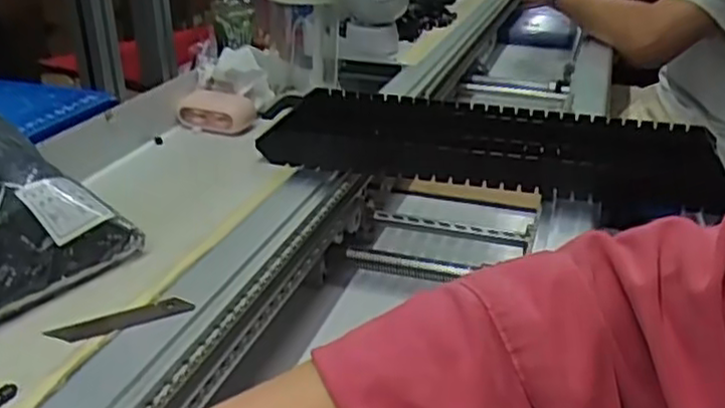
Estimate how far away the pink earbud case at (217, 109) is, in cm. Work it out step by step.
Opposite edges: (177, 106), (256, 118)
Actual span ≈ 7.9 cm
Apparent span = √((256 − 177)² + (118 − 106)²) = 80 px
Focal length ≈ 720 px
Depth = focal length × actual span ÷ apparent span = 720 × 7.9 ÷ 80 = 71.1 cm
